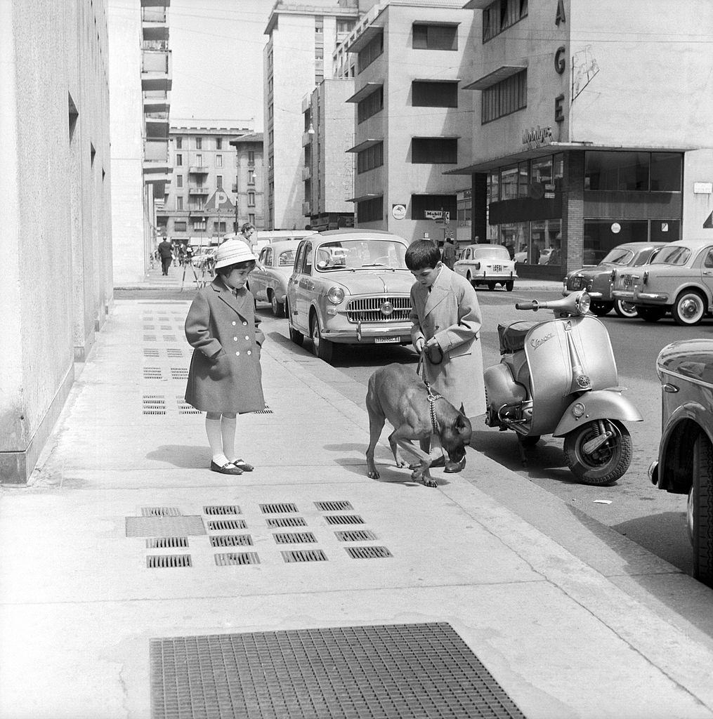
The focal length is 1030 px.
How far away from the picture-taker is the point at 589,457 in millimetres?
7285

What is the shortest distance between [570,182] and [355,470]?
37700 millimetres

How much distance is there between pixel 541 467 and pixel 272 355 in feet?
23.2

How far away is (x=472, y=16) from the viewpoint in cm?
6262

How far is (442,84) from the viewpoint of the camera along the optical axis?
6209cm

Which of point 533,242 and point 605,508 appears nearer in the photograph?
point 605,508

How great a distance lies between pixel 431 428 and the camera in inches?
252

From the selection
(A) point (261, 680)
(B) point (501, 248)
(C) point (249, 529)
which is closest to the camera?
(A) point (261, 680)

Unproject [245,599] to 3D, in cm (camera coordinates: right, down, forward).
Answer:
(-47, 102, 438)

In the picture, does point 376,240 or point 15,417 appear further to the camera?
point 376,240

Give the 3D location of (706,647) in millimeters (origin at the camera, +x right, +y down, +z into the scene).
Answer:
(1342, 1106, 3957)

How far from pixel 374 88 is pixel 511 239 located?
19.5 metres

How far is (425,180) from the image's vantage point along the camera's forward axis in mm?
62156

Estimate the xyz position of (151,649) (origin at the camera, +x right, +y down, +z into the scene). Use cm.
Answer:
(-75, 107, 379)

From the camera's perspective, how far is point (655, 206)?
4347 centimetres

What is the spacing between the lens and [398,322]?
14.4 m

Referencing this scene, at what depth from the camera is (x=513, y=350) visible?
26.0 ft

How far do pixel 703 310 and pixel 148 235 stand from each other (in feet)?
147

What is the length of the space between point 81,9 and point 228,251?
8.09 meters

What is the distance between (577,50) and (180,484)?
38.4 metres

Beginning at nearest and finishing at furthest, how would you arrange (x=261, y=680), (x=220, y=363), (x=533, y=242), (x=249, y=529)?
(x=261, y=680) < (x=249, y=529) < (x=220, y=363) < (x=533, y=242)

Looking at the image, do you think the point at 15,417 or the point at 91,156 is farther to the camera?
the point at 91,156

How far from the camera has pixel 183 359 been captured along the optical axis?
42.4 feet
